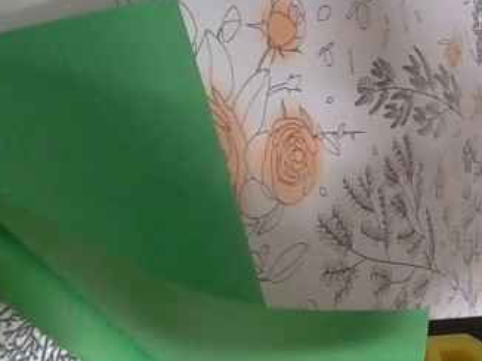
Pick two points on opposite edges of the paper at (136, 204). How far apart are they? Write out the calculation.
True span ≈ 6.1 cm
Endpoints: (42, 329), (208, 110)
Span in the image = √((208 − 42)² + (329 − 110)²) = 275 px
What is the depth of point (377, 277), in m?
0.224
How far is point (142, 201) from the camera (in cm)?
12.5
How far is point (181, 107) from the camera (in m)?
0.132
